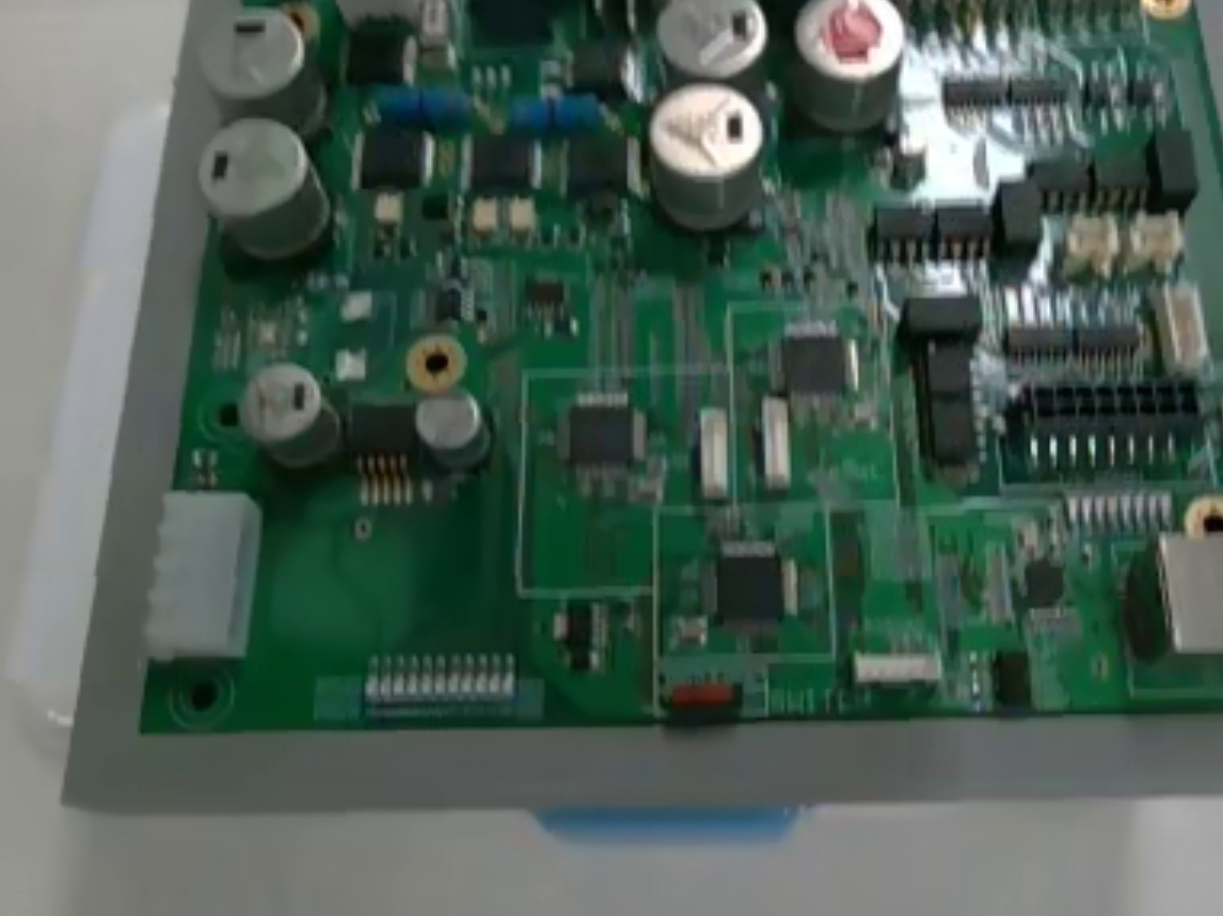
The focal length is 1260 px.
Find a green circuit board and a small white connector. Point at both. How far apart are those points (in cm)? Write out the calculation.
Green circuit board: pixel (1000, 514), depth ≈ 18.7 cm
Small white connector: pixel (206, 562), depth ≈ 18.2 cm
Difference in the image plane ≈ 11.7 cm
Depth difference = 18.7 - 18.2 = 0.5 cm
Total distance = √(difference in the image plane² + depth difference²) = √(11.7² + 0.5²) = 11.7 cm
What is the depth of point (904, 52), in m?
0.22
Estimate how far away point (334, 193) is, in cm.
21.3
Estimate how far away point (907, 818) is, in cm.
31.1
